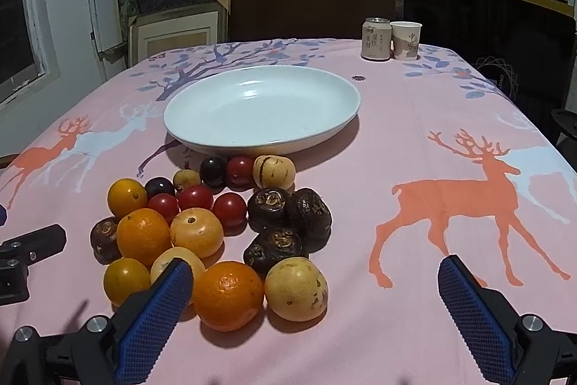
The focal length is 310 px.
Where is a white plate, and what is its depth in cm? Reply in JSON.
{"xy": [253, 109], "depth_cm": 42.0}
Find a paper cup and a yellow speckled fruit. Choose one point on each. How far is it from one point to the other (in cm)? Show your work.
Paper cup: at (404, 31), depth ≈ 59.1 cm
Yellow speckled fruit: at (297, 293), depth ≈ 16.4 cm
Offset across the image ≈ 42.7 cm
Depth offset = 59.1 - 16.4 = 42.7 cm
Straight-line distance = √(offset across the image² + depth offset²) = √(42.7² + 42.7²) = 60.4 cm
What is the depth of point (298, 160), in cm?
32.8
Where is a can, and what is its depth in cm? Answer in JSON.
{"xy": [377, 31], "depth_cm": 59.0}
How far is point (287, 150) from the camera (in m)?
0.302
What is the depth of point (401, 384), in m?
0.142
